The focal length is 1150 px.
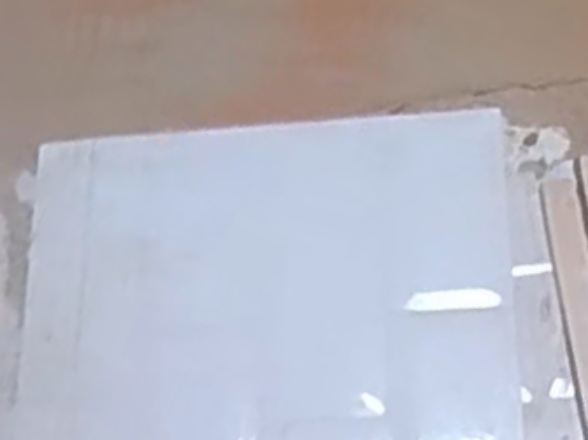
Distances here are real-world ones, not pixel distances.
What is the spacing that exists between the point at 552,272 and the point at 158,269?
0.654 feet

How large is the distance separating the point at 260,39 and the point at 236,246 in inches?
6.09

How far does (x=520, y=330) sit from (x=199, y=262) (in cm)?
16.6

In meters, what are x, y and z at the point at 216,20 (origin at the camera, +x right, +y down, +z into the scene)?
(-0.045, -0.117, 0.692)

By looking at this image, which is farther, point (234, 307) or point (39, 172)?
point (39, 172)

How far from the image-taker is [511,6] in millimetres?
689

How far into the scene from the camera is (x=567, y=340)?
0.555 meters

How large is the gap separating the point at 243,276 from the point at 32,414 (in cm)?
12.5

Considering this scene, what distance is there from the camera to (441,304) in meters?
0.555

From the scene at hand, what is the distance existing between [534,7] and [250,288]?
255 mm

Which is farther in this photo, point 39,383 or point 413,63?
point 413,63

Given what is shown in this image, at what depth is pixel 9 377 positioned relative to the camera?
0.594 m

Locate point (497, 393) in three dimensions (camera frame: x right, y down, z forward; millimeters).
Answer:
(97, 83, 541)

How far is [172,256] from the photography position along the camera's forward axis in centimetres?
59.6

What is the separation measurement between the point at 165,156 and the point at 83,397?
134 mm

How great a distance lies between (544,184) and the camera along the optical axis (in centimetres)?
59.7

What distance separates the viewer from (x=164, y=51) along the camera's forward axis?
68.6 centimetres

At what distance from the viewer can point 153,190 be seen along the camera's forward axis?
614 millimetres

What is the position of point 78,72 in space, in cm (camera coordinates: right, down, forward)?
(-12.3, -8.4, 68.0)

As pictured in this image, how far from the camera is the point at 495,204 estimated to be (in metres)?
0.579
